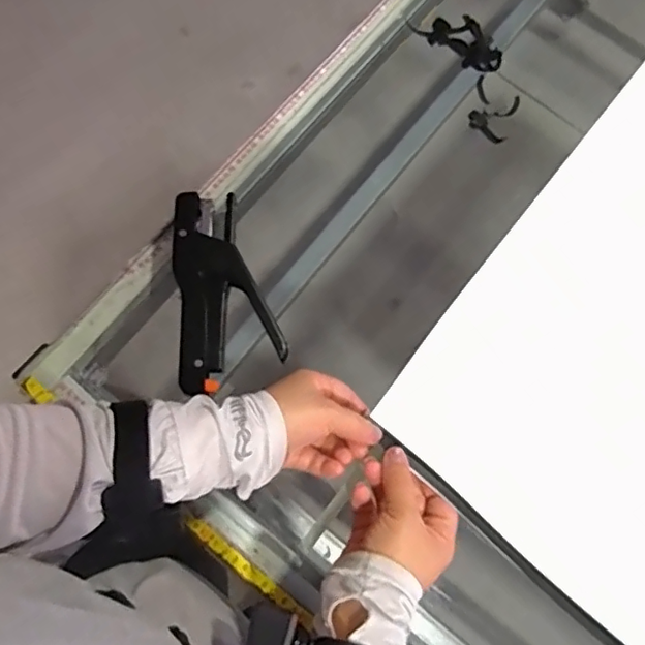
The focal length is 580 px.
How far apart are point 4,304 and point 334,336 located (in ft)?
2.424

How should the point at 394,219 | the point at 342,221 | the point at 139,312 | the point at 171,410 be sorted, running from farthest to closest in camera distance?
the point at 394,219 → the point at 342,221 → the point at 139,312 → the point at 171,410

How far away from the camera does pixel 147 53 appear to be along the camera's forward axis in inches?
57.35

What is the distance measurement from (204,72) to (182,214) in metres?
1.130

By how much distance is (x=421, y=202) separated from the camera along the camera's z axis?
1380mm

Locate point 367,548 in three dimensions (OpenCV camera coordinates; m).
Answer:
(0.030, 0.151, 0.396)

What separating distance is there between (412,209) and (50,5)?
3.335 feet

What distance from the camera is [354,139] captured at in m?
1.406

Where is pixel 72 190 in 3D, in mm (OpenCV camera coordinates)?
(-629, -333, 1467)

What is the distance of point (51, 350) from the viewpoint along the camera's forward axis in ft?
1.649

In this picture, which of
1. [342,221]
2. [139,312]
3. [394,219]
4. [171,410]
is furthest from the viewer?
[394,219]

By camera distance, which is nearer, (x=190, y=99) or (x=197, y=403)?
(x=197, y=403)

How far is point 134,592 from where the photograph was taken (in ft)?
1.343

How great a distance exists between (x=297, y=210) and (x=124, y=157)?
468 millimetres

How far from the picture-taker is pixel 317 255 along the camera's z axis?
104.9 cm

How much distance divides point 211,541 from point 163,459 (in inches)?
5.33

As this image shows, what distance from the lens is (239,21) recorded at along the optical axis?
1.474 metres

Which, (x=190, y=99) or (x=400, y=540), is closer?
(x=400, y=540)

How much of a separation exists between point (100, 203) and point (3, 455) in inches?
49.72

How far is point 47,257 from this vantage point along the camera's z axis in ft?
4.301

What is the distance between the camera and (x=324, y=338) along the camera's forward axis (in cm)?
126.6

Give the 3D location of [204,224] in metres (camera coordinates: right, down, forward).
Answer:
(-0.104, -0.086, 0.510)

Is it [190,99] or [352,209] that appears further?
[190,99]
